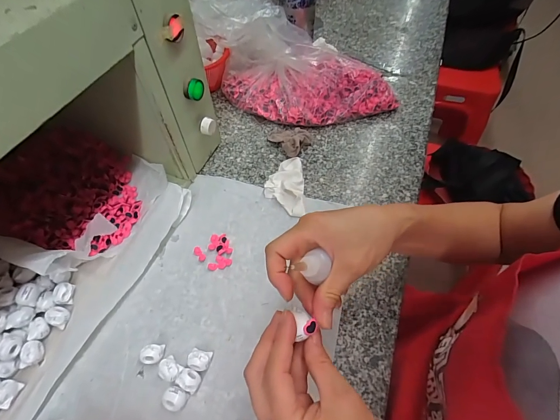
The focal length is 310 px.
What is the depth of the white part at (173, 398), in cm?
33.3
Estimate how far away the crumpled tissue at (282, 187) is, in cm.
48.7
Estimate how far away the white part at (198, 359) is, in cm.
35.4
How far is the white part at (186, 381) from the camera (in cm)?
34.3
